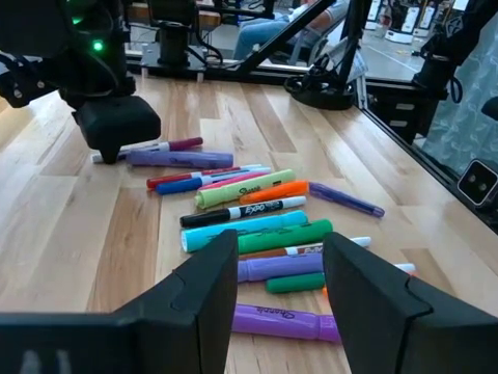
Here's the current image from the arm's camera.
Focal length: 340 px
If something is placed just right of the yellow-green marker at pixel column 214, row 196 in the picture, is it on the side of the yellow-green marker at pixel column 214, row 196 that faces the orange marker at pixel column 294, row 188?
yes
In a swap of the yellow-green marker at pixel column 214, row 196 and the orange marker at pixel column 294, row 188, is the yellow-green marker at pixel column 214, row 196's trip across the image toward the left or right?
right
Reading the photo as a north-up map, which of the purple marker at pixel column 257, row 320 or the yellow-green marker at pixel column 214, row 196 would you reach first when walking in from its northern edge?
the yellow-green marker
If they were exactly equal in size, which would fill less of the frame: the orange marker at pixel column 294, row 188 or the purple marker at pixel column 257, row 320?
the orange marker
